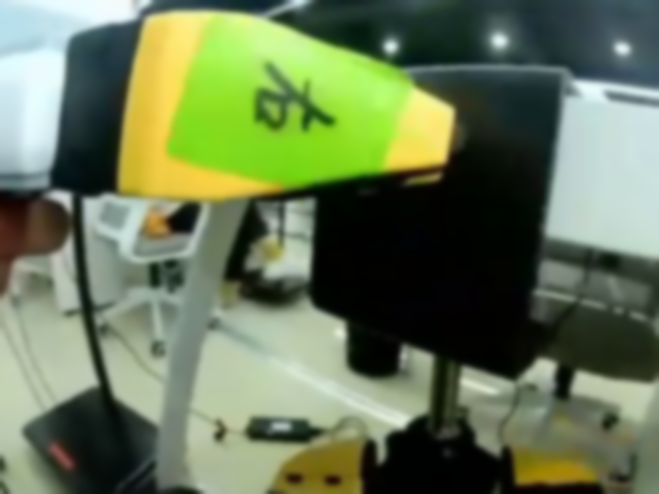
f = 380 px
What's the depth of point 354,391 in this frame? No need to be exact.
1.3 m
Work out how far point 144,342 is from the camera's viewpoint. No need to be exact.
1.5 m
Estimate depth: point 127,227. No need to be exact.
1.2 m
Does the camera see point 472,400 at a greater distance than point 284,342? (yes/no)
No
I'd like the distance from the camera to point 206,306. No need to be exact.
0.7 m
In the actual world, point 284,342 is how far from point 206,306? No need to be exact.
1.1 m
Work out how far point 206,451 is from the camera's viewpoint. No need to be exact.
0.9 m
